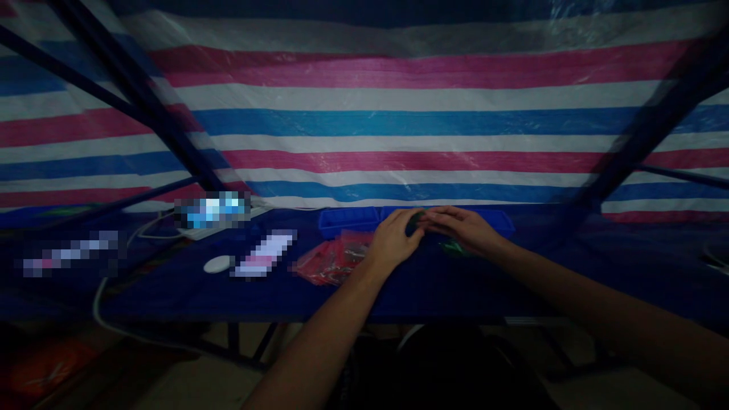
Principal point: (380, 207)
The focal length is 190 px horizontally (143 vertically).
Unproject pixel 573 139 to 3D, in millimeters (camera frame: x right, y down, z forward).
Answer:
(520, -244, 500)

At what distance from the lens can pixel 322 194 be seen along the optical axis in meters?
0.641

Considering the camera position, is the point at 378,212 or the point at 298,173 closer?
the point at 378,212

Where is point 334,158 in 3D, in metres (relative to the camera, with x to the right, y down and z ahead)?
(-0.133, -0.190, 0.545)

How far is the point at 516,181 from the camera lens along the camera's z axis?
60.0 centimetres

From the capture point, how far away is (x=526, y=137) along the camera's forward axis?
0.516 metres

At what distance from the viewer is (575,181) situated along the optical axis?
56.9cm

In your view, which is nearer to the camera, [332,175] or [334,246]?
[334,246]

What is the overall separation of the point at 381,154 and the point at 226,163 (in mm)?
476

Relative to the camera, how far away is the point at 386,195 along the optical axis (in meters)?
0.631

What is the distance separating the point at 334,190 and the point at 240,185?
1.042 feet

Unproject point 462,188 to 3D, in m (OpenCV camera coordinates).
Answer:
(0.281, -0.087, 0.634)

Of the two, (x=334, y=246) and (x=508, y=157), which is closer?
(x=334, y=246)

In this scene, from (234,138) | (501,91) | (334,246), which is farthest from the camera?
(234,138)

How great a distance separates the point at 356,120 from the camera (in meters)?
0.491

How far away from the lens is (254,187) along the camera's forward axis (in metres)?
0.662

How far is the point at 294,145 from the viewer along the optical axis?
1.708 feet

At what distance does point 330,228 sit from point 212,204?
349 millimetres

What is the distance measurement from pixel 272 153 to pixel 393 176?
36.9 cm

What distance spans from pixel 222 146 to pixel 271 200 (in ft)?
0.818

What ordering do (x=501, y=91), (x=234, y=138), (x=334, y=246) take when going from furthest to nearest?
(x=234, y=138) > (x=501, y=91) > (x=334, y=246)

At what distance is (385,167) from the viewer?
57.5 centimetres

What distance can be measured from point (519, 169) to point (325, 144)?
23.24 inches
